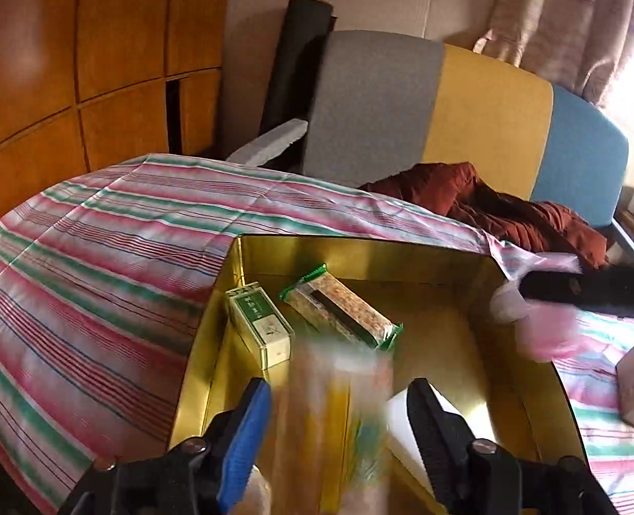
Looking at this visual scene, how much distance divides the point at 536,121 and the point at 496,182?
26.2 centimetres

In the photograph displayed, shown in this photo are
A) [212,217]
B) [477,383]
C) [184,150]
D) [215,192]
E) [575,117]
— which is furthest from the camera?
[184,150]

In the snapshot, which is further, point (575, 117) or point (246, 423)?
point (575, 117)

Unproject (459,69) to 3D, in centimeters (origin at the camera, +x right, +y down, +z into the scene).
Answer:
(42.2, -60.6, 79.2)

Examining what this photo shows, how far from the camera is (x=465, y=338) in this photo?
0.935 ft

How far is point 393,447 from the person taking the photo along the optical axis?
0.592 ft

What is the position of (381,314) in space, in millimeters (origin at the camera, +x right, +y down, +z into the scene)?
(64, 56, 304)

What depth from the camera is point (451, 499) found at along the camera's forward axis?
5.6 cm

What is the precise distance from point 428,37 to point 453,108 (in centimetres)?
40.0

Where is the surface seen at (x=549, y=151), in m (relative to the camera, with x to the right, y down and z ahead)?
(0.730, -0.374, 0.777)

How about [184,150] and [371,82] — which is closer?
[371,82]

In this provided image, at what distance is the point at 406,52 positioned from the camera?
2.708 ft

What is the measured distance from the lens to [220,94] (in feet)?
4.05

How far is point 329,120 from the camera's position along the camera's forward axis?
0.97 m

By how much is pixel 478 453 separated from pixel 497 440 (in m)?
0.20

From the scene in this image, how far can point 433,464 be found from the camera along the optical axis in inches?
2.88

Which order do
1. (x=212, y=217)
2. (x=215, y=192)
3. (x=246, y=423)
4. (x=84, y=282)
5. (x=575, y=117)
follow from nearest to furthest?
(x=246, y=423), (x=84, y=282), (x=212, y=217), (x=215, y=192), (x=575, y=117)

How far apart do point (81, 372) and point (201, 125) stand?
3.853ft

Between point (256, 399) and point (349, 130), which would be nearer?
point (256, 399)

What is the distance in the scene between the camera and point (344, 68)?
2.930 feet

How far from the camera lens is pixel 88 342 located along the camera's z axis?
0.25 meters

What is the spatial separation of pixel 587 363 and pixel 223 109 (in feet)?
4.96

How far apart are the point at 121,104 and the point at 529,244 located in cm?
112.2
